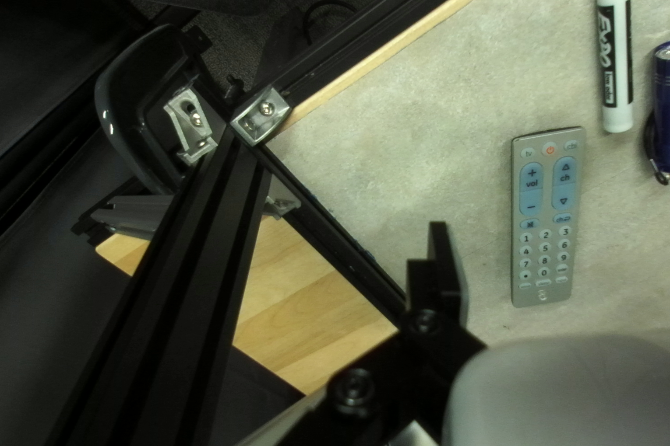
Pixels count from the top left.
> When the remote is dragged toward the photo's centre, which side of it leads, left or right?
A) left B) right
A
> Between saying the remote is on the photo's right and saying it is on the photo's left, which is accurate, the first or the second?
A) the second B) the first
B
